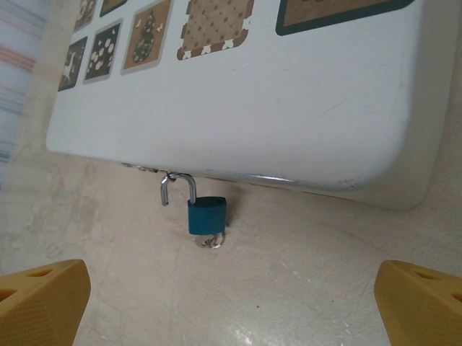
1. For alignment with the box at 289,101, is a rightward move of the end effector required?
yes
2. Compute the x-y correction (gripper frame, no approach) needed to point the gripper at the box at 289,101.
0.7 inches to the right, 2.1 inches up
